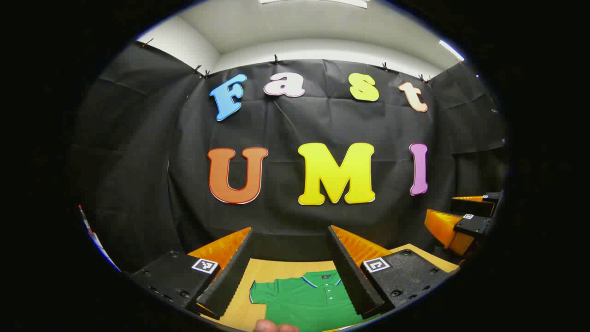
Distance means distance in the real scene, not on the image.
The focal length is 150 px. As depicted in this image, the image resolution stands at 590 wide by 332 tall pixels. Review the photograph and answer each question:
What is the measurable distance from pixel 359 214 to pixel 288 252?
14.74 inches

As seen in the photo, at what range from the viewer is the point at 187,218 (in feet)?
1.894

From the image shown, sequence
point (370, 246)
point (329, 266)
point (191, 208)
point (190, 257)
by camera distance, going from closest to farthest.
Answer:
1. point (190, 257)
2. point (370, 246)
3. point (329, 266)
4. point (191, 208)

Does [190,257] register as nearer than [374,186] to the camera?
Yes

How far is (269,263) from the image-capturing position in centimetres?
53.3

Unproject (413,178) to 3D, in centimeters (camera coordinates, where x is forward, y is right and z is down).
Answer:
(52.8, 56.9, 5.1)

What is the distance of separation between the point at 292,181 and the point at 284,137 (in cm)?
22.5

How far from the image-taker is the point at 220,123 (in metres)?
0.673

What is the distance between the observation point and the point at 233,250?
3.66 inches

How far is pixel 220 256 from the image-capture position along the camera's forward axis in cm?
8.1

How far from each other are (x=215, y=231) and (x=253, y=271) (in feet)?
0.954

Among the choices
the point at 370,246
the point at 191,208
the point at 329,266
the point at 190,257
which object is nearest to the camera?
the point at 190,257

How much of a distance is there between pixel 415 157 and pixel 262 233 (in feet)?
2.710

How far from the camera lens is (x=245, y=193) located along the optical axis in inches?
24.32

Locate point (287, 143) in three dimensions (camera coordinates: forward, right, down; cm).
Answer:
(63.6, -2.5, -12.7)

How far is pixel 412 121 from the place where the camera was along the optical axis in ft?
1.817

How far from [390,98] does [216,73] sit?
112.8cm

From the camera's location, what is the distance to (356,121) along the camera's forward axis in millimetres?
613

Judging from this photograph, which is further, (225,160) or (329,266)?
(225,160)

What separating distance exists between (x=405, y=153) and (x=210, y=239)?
42.72 inches

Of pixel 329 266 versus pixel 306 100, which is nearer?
pixel 329 266

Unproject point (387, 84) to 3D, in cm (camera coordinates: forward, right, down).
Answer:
(62.5, 58.5, -59.1)

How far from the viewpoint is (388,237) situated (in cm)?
53.0
